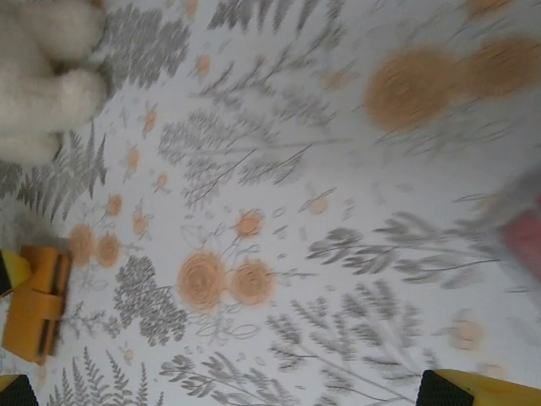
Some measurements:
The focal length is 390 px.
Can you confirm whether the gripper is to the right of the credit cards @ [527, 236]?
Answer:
No
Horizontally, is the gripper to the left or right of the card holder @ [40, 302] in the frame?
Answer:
Right
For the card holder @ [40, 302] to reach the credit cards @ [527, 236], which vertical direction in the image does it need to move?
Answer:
Up
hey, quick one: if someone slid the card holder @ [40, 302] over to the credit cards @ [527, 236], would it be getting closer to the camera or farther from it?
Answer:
Closer
